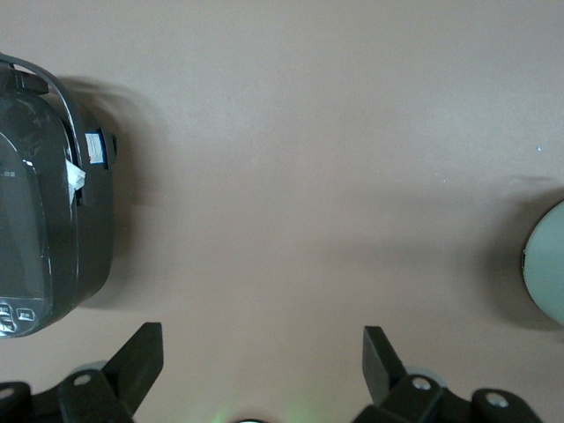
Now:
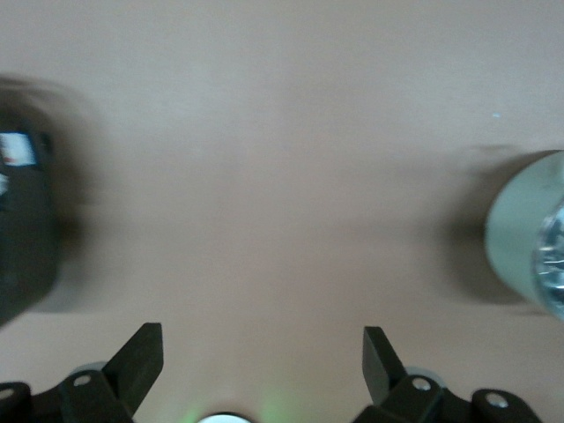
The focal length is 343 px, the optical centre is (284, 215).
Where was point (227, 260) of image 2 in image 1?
[272, 268]
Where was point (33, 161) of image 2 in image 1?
[102, 160]
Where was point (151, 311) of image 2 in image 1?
[192, 313]
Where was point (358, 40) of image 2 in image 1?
[416, 70]
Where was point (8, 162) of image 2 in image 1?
[86, 159]
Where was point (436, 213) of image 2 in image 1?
[476, 237]
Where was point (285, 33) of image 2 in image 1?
[349, 60]
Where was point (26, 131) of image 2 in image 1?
[100, 132]
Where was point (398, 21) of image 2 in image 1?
[455, 56]
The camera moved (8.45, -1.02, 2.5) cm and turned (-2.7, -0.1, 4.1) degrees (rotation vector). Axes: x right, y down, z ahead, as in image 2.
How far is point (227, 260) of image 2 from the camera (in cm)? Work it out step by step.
Match in image 1: (272, 268)
Lens distortion: small
Corrected for the turn = (272, 268) rotated by (2.7, 0.1, -4.1) degrees = (276, 252)
Shift in x = 276 - 227 = 49 px
Pixels from centre = 276 - 284 = -8 px
Depth = (focal length × move right - pixels from centre × move ahead) / shift = (343 × 8.45 - (-8) × 2.5) / 49 = (2898.35 - (-20)) / 49 = 2918.35 / 49 = 59.6 cm
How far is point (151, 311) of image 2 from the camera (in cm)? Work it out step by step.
Match in image 1: (192, 313)
Lens distortion: small
Corrected for the turn = (192, 313) rotated by (2.7, 0.1, -4.1) degrees = (200, 302)
Shift in x = 200 - 151 = 49 px
Pixels from centre = 200 - 284 = -84 px
Depth = (focal length × move right - pixels from centre × move ahead) / shift = (343 × 8.45 - (-84) × 2.5) / 49 = (2898.35 - (-210)) / 49 = 3108.35 / 49 = 63.4 cm
